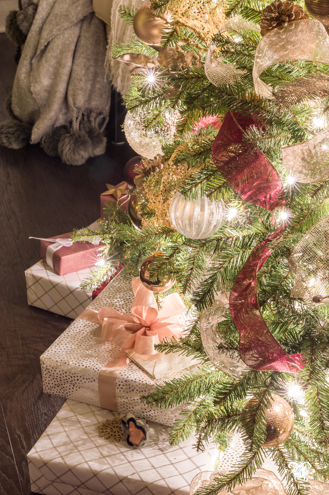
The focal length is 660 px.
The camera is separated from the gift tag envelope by 106.8 cm.
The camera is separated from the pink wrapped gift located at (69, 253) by 135.9 cm.
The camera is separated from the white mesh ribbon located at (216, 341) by 83.2 cm.
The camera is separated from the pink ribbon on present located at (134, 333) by 111.2 cm.
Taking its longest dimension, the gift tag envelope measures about 11.0 cm.
